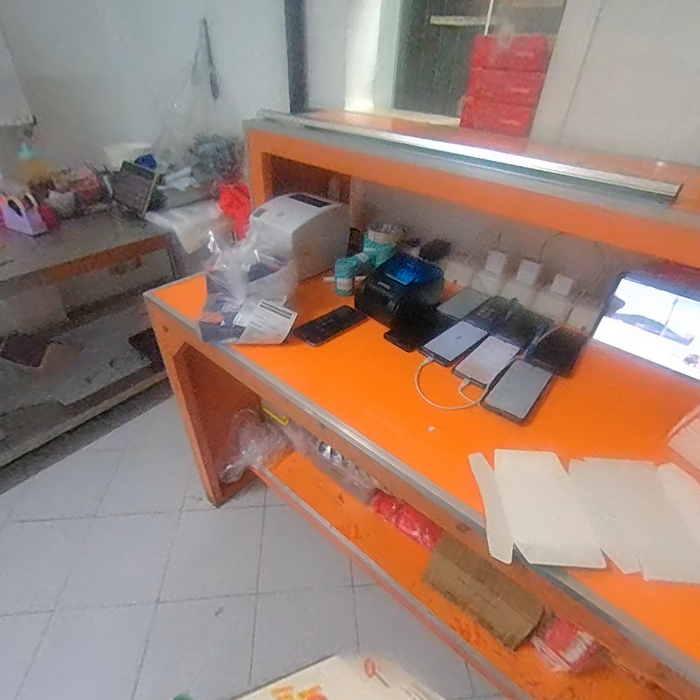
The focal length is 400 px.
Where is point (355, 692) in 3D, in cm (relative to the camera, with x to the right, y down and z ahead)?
(0.5, 26.3, 30.9)

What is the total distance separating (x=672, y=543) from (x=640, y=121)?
0.760m

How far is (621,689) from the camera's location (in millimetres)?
858

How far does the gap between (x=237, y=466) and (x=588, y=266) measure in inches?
47.92

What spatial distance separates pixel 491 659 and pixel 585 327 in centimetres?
83.5

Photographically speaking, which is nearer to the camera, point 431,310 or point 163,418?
point 431,310

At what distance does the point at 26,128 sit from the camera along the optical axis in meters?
1.617

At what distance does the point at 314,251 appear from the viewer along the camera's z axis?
102.7cm

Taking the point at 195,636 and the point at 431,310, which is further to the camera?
the point at 195,636

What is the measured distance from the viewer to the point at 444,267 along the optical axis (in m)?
1.055

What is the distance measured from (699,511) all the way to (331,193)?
107.0 centimetres

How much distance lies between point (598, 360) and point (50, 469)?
1.821m

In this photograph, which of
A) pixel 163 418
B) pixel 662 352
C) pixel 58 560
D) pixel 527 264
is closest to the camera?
pixel 662 352

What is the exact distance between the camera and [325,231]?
3.375ft

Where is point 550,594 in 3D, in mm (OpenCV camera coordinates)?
(490, 599, 985)

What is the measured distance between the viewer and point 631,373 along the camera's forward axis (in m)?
0.768

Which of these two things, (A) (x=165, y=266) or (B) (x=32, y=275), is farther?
(A) (x=165, y=266)

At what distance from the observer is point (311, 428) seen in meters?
1.276

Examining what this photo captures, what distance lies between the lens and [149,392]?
1.801 metres

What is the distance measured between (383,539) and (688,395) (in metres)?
0.861

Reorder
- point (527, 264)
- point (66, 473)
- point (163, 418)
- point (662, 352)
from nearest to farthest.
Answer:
point (662, 352) → point (527, 264) → point (66, 473) → point (163, 418)

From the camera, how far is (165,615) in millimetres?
1212

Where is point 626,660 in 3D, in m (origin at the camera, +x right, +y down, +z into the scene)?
(0.595, 0.668, 0.865)
